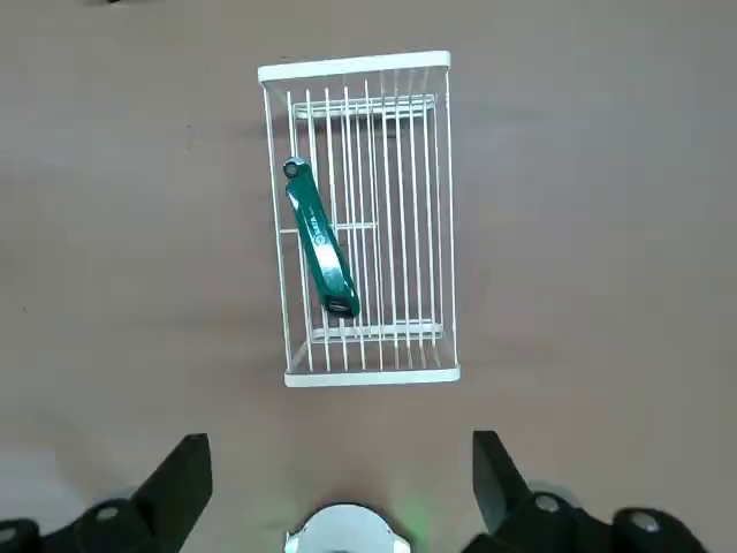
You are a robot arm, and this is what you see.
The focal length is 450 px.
**Give the distance from the end effector fingertips to the slim dark-green utility knife at column 328, row 267. Answer in a sentence.**
The distance separating the slim dark-green utility knife at column 328, row 267 from the fingertips is 11.3 inches.

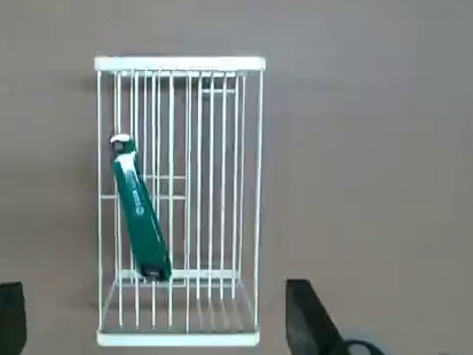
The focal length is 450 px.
**Give the distance from the end effector fingertips to the slim dark-green utility knife at column 150, row 252. Answer in a sentence.**
The distance separating the slim dark-green utility knife at column 150, row 252 from the fingertips is 12.9 inches.

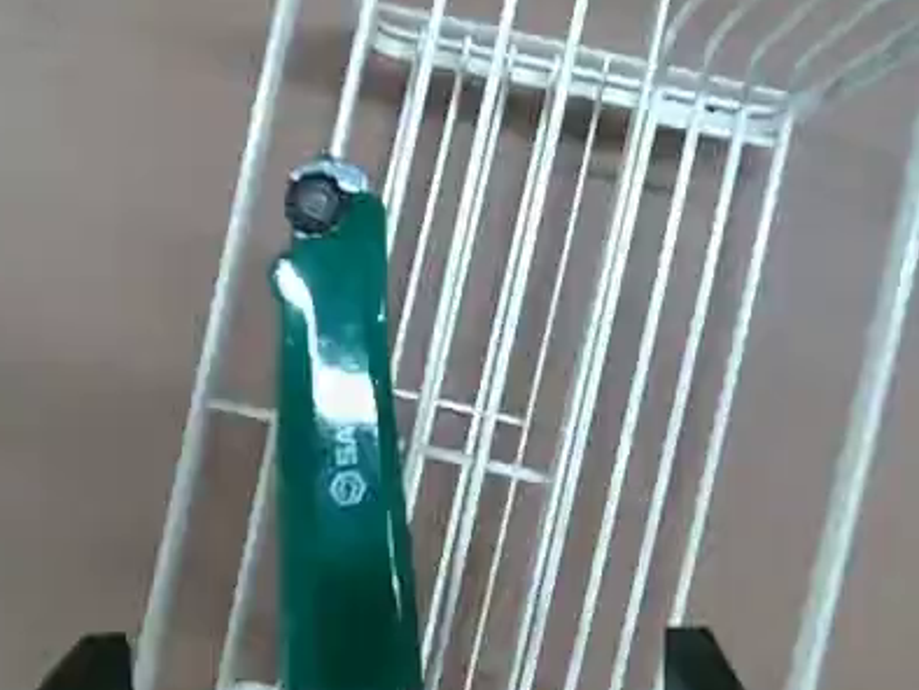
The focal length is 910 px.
**Give the distance from the end effector fingertips to the slim dark-green utility knife at column 351, row 651. Answer in a sentence.**
The distance separating the slim dark-green utility knife at column 351, row 651 from the fingertips is 2.9 inches.

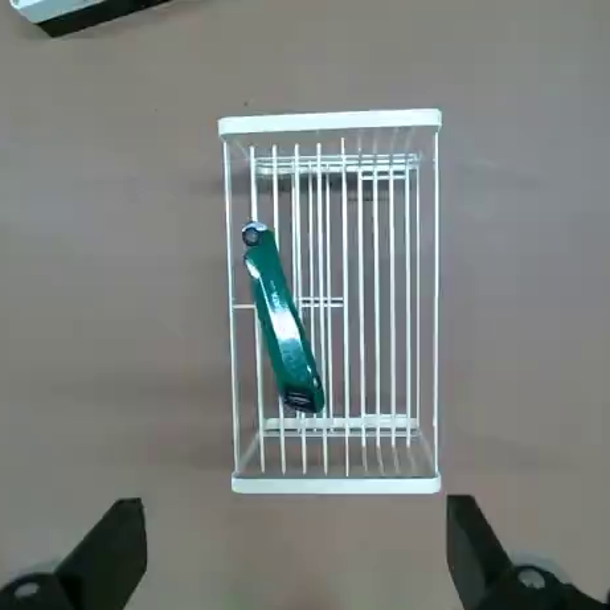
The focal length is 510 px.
**Give the distance from the end effector fingertips to the slim dark-green utility knife at column 290, row 351. Answer in a sentence.**
The distance separating the slim dark-green utility knife at column 290, row 351 from the fingertips is 10.6 inches.

